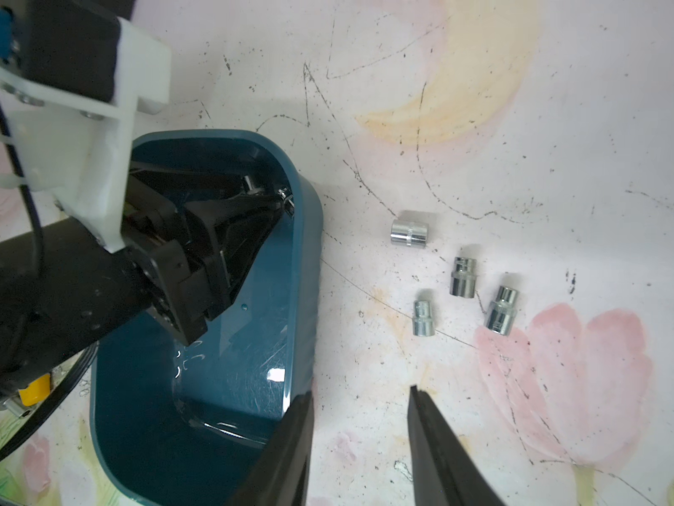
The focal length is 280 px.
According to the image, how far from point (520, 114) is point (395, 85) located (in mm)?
92

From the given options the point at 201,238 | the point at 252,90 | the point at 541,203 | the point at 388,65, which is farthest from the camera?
the point at 252,90

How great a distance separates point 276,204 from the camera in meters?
0.212

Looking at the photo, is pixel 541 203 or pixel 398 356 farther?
pixel 398 356

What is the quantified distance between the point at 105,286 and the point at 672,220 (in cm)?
32.0

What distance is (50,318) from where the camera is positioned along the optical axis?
0.431 feet

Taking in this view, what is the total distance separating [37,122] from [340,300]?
185 mm

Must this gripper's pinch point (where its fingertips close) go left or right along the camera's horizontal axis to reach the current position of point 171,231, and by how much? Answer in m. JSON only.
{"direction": "left", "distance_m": 0.094}

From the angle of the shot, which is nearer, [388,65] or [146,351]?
[388,65]

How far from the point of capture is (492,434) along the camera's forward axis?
0.645 ft

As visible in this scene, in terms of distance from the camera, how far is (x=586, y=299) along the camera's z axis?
17.6cm

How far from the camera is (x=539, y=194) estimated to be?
7.26 inches

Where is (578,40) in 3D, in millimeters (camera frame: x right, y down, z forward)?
(161, -132, 175)

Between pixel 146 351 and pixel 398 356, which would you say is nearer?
pixel 398 356

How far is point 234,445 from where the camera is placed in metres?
0.256

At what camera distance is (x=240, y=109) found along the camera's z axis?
0.263 metres

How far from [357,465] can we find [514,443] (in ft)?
0.394

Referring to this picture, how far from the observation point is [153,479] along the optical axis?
22.6 centimetres

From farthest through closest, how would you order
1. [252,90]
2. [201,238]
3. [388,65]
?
[252,90], [388,65], [201,238]

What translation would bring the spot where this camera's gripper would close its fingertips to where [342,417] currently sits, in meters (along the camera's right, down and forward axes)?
(-0.002, 0.076, 0.139)

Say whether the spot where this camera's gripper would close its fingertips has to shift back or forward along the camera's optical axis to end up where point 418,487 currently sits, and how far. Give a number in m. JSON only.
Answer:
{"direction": "back", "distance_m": 0.017}

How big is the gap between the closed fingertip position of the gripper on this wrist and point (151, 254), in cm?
10.9

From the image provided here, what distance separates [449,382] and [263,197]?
0.184m

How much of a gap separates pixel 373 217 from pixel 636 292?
0.583 ft

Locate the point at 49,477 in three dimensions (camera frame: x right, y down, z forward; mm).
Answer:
(-326, 240, 353)

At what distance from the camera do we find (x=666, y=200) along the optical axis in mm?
161

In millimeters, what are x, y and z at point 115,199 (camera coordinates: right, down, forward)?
(-98, -22, 134)
